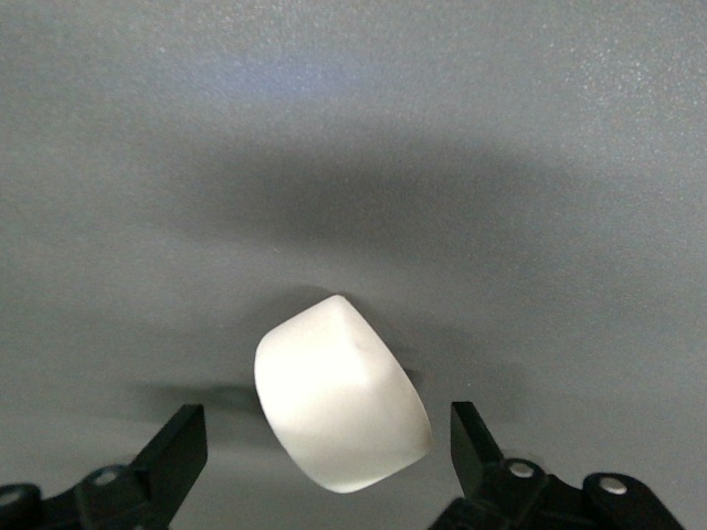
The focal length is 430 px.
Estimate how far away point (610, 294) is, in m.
0.15
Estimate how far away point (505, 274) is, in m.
0.14
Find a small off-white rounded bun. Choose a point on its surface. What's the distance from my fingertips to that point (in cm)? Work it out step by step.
Where the fingertips would meet: pixel (330, 431), depth ~ 16.4 cm
Small off-white rounded bun: pixel (339, 398), depth ~ 12.6 cm
Forward = object depth - fingertip depth = 12.6 - 16.4 = -3.8 cm
Right of the fingertips ~ 0.5 cm
Down from the fingertips ~ -2.5 cm
Straight-line distance = sqrt(forward**2 + right**2 + down**2) = sqrt((-3.8)**2 + 0.5**2 + (-2.5)**2) = 4.6 cm
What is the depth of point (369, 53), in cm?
11.4
